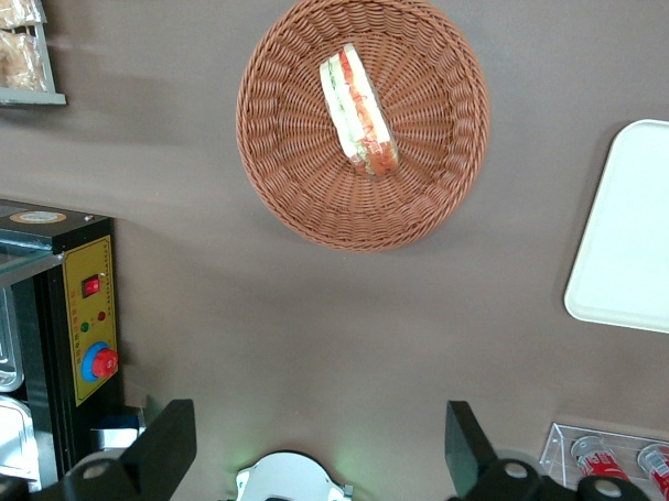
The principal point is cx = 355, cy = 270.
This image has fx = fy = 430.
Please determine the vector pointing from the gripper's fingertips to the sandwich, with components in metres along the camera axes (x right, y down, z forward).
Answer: (0.015, -0.217, 0.276)
